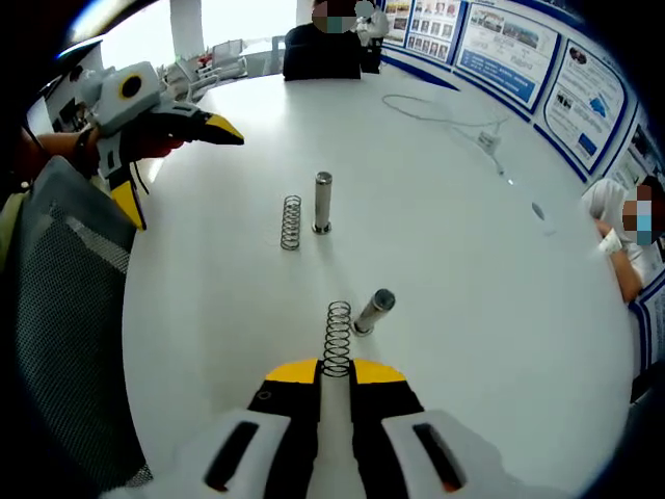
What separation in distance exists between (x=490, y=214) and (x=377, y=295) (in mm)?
232

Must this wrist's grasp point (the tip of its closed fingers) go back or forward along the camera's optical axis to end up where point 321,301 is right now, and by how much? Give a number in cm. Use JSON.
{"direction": "forward", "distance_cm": 3.3}

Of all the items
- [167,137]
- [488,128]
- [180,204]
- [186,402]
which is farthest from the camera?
[488,128]

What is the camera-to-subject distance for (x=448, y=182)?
0.817ft

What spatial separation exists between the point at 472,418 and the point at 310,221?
0.733ft

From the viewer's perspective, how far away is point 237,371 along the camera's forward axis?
0.413ft

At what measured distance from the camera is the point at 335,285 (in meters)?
0.166

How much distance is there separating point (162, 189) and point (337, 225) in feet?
0.767

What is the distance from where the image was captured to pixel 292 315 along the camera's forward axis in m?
0.151

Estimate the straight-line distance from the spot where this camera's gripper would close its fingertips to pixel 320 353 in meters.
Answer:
0.020

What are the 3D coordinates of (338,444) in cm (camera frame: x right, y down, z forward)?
(0.1, 12.5, 10.6)

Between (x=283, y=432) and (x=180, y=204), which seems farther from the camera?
(x=180, y=204)

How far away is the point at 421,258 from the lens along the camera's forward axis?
0.605ft

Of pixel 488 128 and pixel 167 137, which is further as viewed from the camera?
pixel 488 128

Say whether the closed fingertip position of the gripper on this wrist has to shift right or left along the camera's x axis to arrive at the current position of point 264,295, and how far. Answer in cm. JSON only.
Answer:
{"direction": "left", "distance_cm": 5.8}

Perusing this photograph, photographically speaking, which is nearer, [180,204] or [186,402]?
[186,402]

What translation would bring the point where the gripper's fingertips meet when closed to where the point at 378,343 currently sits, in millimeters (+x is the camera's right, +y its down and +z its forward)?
(26, 0, 20)

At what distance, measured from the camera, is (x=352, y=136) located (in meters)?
0.282

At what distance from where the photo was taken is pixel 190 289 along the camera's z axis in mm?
152

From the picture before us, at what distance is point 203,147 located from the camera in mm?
257

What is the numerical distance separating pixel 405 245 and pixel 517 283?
0.145 metres

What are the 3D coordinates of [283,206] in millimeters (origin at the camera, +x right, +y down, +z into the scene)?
(-51, -48, 202)

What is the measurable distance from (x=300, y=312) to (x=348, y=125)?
29.1 cm

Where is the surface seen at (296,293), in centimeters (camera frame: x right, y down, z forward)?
(-3.0, 2.8, 16.0)

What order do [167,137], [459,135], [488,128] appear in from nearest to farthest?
[167,137]
[459,135]
[488,128]

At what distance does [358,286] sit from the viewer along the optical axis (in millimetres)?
167

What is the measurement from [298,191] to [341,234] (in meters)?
0.067
